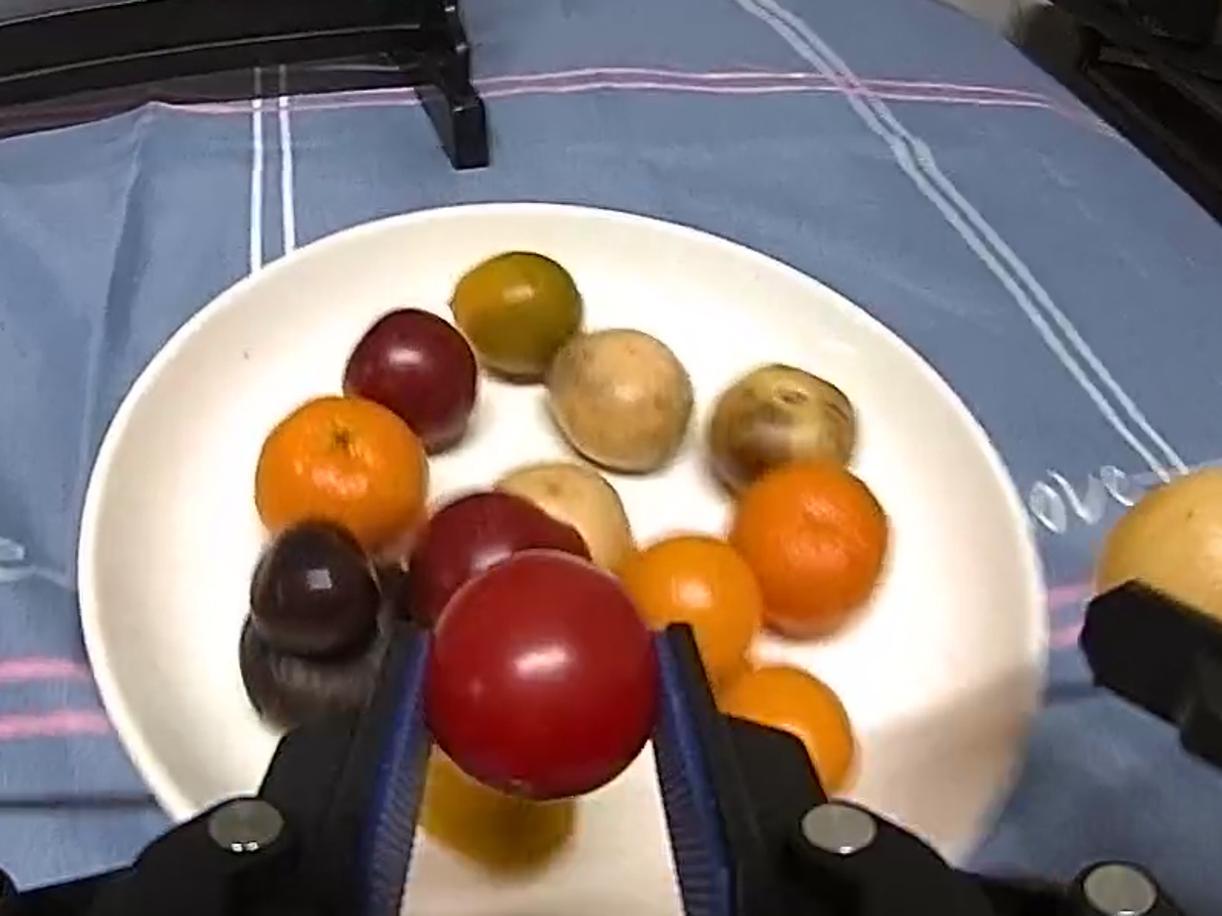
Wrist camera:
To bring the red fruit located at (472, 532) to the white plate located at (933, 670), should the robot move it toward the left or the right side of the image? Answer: right
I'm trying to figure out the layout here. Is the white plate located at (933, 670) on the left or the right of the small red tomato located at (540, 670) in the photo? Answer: right
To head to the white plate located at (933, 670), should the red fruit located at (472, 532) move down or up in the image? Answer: down
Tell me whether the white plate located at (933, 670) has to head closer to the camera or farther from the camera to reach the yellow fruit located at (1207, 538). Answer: closer
